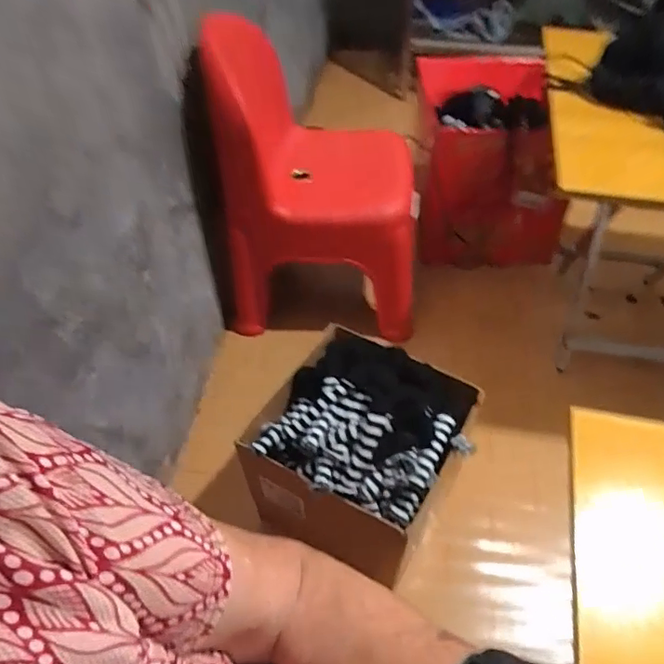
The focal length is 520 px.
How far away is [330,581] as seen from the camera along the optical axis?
1.083 feet

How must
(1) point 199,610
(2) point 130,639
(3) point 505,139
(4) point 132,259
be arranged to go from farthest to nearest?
(3) point 505,139, (4) point 132,259, (1) point 199,610, (2) point 130,639

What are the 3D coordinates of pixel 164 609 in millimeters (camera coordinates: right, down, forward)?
(-81, 135, 245)

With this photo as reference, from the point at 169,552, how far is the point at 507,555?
0.774 m

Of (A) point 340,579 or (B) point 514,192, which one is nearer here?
(A) point 340,579

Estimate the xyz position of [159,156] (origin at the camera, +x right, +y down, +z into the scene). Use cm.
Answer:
(-27.1, -27.4, 91.3)

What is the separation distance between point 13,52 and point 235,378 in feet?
2.629

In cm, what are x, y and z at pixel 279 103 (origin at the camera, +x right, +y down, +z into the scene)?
(-10.4, -47.7, 120.2)

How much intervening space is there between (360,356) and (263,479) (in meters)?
0.238

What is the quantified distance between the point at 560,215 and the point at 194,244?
842mm

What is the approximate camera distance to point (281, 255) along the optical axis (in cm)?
112.5

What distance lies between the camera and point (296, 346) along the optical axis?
49.56 inches

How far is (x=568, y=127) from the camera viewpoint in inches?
34.89

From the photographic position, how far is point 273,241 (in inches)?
43.26

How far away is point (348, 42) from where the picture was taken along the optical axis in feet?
7.369

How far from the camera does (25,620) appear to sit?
0.194 meters

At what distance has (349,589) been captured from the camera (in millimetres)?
324

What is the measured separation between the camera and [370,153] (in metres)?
1.274

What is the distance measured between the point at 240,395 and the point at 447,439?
2.143ft

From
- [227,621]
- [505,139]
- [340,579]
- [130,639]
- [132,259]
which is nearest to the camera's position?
[130,639]

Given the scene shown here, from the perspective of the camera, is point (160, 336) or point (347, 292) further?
point (347, 292)

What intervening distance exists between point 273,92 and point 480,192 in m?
0.496

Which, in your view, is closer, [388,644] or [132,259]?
[388,644]
